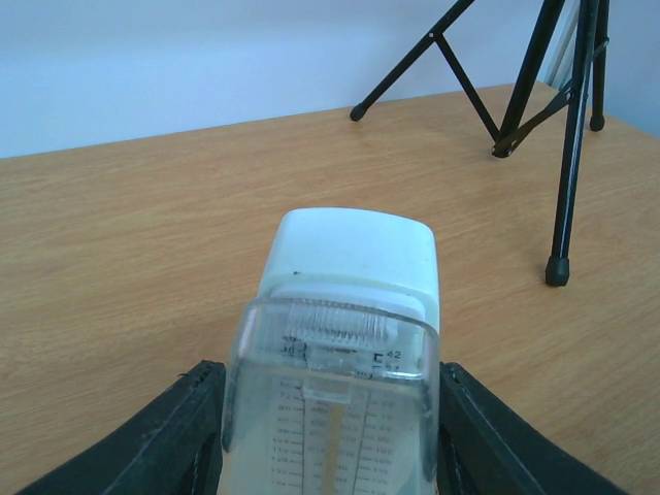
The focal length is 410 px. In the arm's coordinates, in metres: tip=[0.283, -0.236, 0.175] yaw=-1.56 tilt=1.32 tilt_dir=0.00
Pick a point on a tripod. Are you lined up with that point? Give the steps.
Tripod: at (592, 38)
Going straight down, the gripper lands at: (329, 387)
Gap right in the image: about 0.213 m
Gap up in the image: about 0.317 m
Image right, in the arm's axes = (cos(yaw), sin(yaw)) = (cos(-1.56), sin(-1.56)) = (0.011, -1.000)
Image up, in the arm's axes = (-sin(yaw), cos(yaw)) = (1.000, 0.011)
Move = gap right * image right + gap up * image up = 0.213 * (0.011, -1.000) + 0.317 * (1.000, 0.011) = (0.319, -0.210) m
Target = tip + move = (0.283, -0.236) + (0.319, -0.210) = (0.602, -0.446) m
Distance to move = sqrt(0.319^2 + (-0.210)^2) = 0.382 m
Lined up (within 0.02 m)? 0.382 >= 0.02, so no
